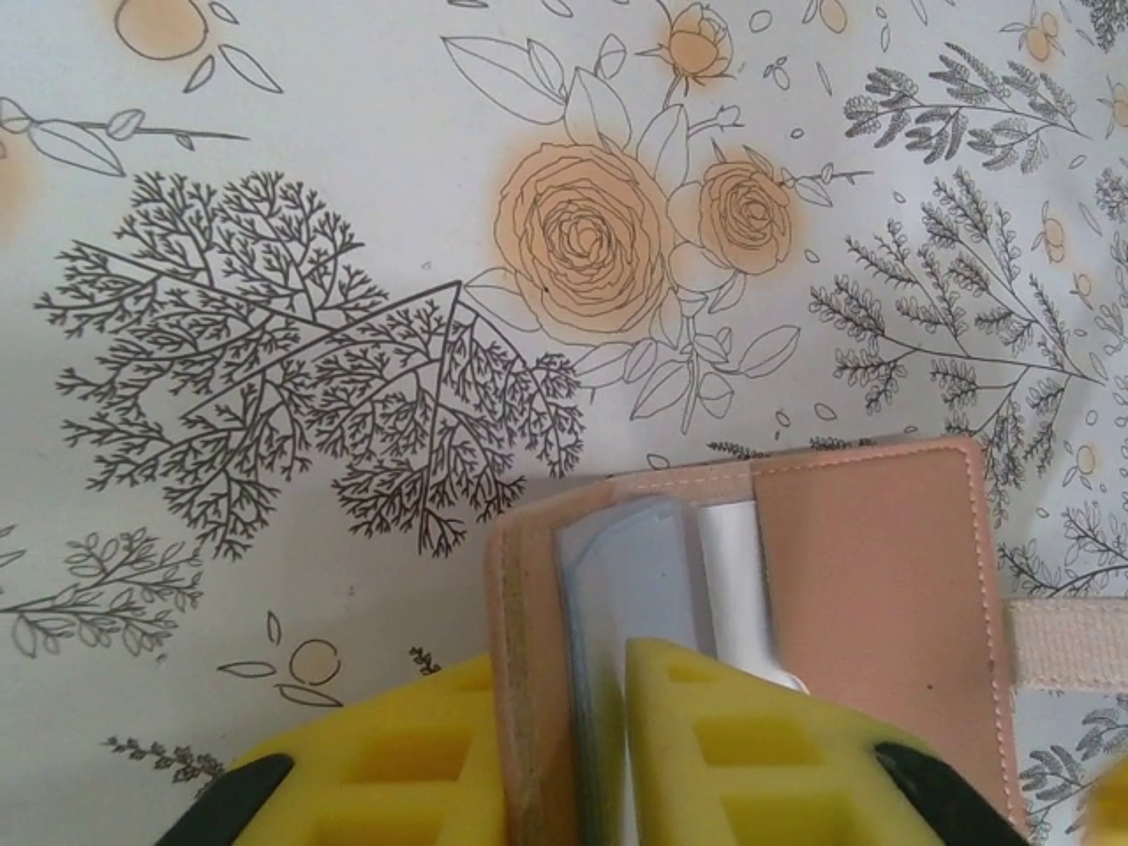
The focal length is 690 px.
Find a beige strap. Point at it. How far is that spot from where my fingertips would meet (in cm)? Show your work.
Where the fingertips would meet: at (583, 675), depth ≈ 9.4 cm
Beige strap: at (1067, 642), depth ≈ 13.5 cm
Ahead = object depth - fingertip depth = 13.5 - 9.4 = 4.1 cm
Right of the fingertips ≈ 9.7 cm
Down from the fingertips ≈ 0.9 cm
Total distance = sqrt(ahead^2 + right^2 + down^2) = sqrt(4.1^2 + 9.7^2 + 0.9^2) = 10.6 cm
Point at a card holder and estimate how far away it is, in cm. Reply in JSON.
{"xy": [878, 547], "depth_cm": 13.2}
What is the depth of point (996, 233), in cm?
19.5
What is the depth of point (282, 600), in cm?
10.6
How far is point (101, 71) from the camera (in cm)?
10.1
